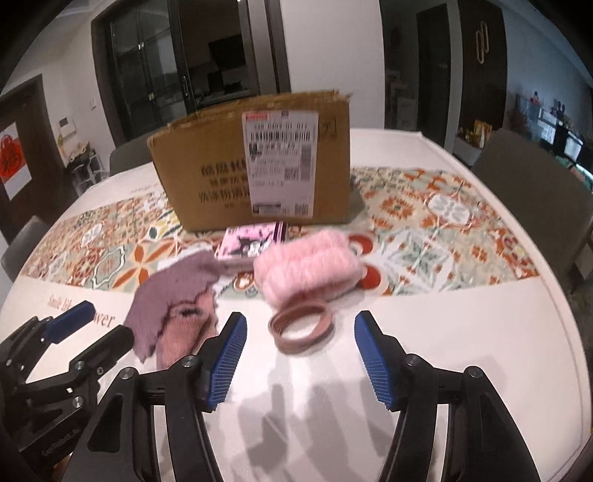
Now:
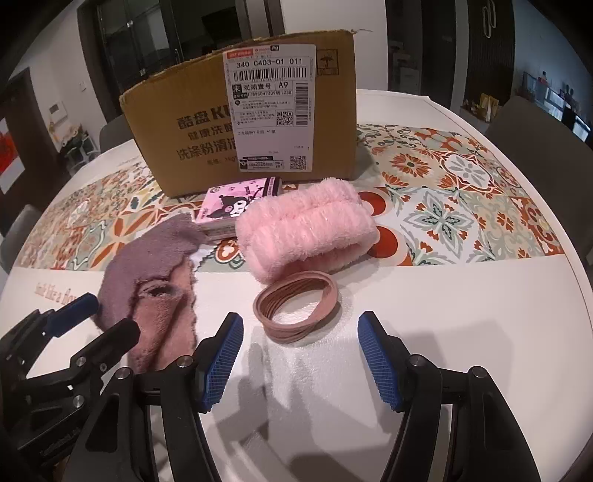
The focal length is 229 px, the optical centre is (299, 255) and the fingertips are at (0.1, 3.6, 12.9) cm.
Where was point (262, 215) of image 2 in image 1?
[275, 258]
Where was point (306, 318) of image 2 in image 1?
[308, 334]
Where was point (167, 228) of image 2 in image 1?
[193, 262]
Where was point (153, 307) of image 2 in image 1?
[183, 326]
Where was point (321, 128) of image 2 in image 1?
[321, 182]
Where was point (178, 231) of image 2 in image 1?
[202, 265]
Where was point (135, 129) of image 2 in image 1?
[161, 171]
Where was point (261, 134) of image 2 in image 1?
[271, 185]
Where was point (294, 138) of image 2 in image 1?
[299, 190]
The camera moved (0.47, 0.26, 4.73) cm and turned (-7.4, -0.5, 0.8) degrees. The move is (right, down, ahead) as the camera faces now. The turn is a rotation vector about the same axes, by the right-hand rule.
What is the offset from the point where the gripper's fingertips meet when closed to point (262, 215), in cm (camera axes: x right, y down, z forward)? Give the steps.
Same point in image 1: (275, 258)
Lens distortion: small
Corrected for the turn = (275, 258) rotated by (7.4, 0.5, -0.8) degrees = (277, 229)
Shift in x = 277 - 262 = 15 px
Pixels from centre = 277 - 299 = -22 px
Depth = (focal length * move right - pixels from centre * move ahead) / shift = (229 * 0.47 - (-22) * 4.73) / 15 = (107.63 - (-104.06)) / 15 = 211.69 / 15 = 14.1 cm
Right of the camera = (x - centre x) * depth / focal length = (262 - 299) * 14.1 / 229 = -2.3 cm
Down from the camera = (y - centre y) * depth / focal length = (215 - 255) * 14.1 / 229 = -2.5 cm
Offset = (right, down, depth) - fingertips = (-2.3, -2.5, 14.1) - (0.1, 3.6, 12.9) = (-2.4, -6.1, 1.2) cm
Between the fingers? no
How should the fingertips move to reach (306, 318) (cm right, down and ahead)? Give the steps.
Same point in image 1: (308, 334)
Lens distortion: too large to triangulate
Depth ~ 14.3 cm
Right of the camera = (x - centre x) * depth / focal length = (306 - 299) * 14.3 / 229 = 0.4 cm
Down from the camera = (y - centre y) * depth / focal length = (318 - 255) * 14.3 / 229 = 3.9 cm
Offset = (right, down, depth) - fingertips = (0.4, 3.9, 14.3) - (0.1, 3.6, 12.9) = (0.3, 0.3, 1.4) cm
Between the fingers? maybe
